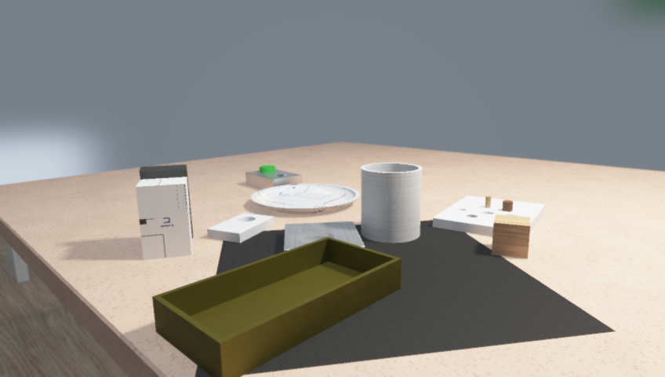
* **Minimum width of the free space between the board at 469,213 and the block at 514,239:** 2.0cm
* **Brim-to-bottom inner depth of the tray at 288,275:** 2.2cm
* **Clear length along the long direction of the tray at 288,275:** 16.0cm
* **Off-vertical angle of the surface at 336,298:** 0 degrees
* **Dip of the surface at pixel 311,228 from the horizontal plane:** 1 degree
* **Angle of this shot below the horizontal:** 12 degrees
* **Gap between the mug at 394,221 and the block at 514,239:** 7.8cm
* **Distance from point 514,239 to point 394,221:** 11.8cm
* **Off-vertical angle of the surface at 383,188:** 0 degrees
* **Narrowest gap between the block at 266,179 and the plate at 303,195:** 1.0cm
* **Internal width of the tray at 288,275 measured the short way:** 7.5cm
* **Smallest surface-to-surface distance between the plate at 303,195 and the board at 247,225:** 3.3cm
